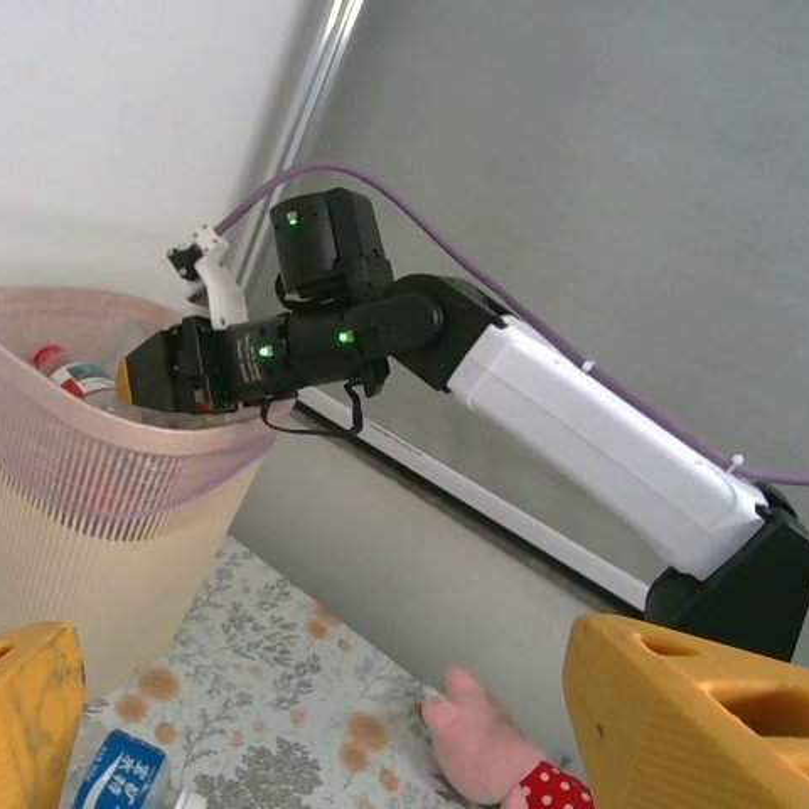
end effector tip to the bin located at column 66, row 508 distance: 406 mm
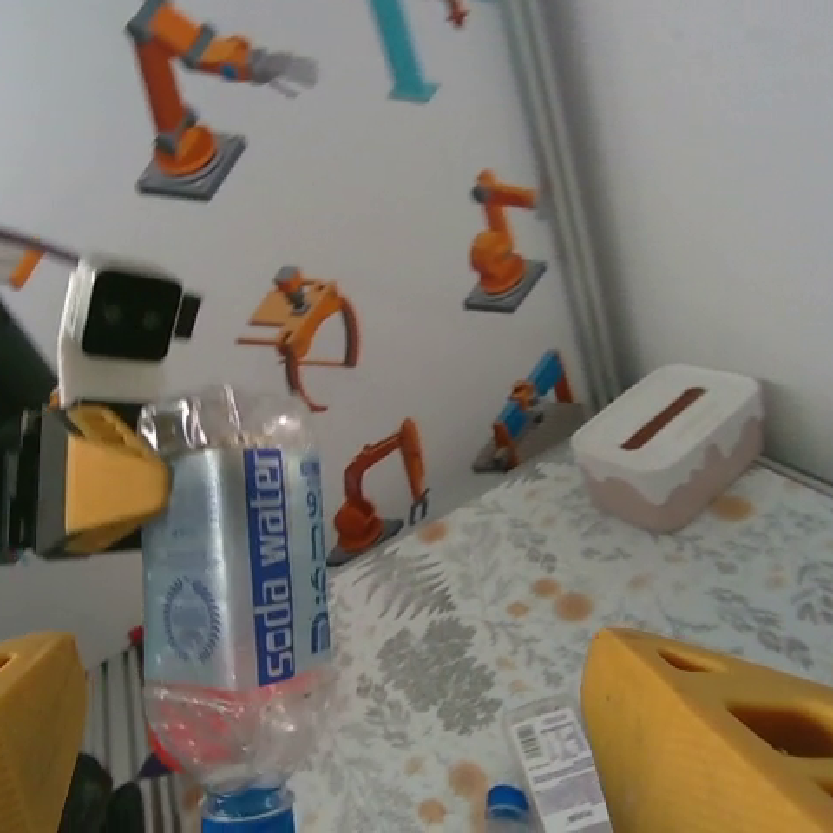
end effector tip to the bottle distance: 135 mm
